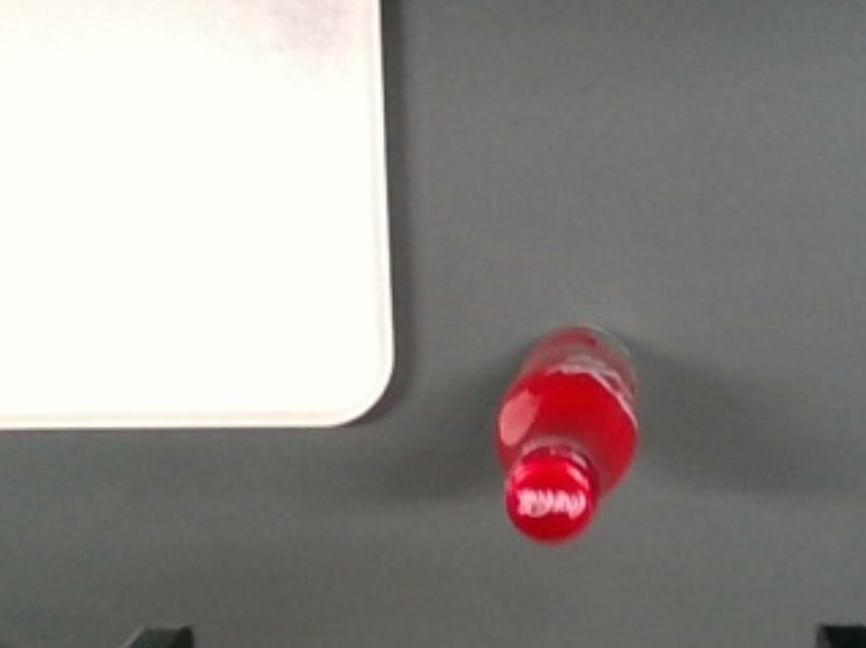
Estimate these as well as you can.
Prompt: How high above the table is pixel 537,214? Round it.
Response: It's 0.00 m up.

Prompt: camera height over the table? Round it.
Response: It's 0.48 m up.

